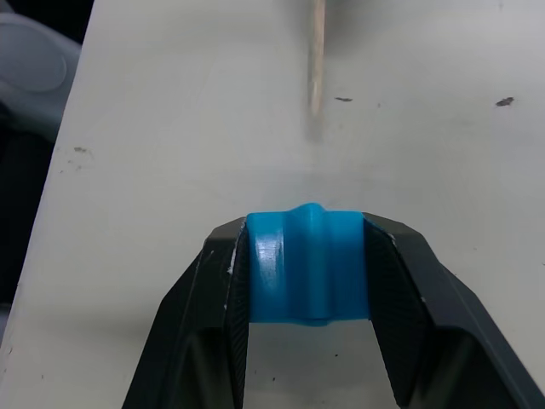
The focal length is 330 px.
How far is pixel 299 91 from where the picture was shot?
0.121m

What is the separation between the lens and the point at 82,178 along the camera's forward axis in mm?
112

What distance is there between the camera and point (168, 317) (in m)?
0.062

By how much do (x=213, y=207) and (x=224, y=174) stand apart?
0.47 inches

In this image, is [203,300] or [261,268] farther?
[261,268]

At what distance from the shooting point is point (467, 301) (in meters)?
0.061

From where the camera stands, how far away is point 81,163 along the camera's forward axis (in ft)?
0.373

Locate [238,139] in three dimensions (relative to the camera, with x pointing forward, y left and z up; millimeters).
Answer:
(116, 12, 22)

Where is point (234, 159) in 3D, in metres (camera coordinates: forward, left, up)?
(0.114, 0.013, 0.014)

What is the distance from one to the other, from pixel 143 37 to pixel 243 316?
11.3 cm

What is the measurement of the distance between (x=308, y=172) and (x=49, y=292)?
0.294 feet

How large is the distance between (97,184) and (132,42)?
0.059m

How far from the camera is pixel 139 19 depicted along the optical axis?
13.1 cm

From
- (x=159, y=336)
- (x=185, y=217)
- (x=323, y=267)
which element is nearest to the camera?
(x=159, y=336)

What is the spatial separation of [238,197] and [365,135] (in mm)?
49

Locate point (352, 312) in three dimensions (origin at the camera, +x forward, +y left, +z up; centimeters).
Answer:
(8.2, -2.0, -2.7)

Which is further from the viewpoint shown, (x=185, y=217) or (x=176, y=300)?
(x=185, y=217)

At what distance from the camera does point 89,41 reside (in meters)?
0.128

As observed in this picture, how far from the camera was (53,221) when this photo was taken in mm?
108

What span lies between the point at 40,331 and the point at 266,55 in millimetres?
118

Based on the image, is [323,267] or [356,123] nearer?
[323,267]

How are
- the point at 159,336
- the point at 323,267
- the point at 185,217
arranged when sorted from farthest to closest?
the point at 185,217, the point at 323,267, the point at 159,336

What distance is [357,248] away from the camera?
0.085 meters
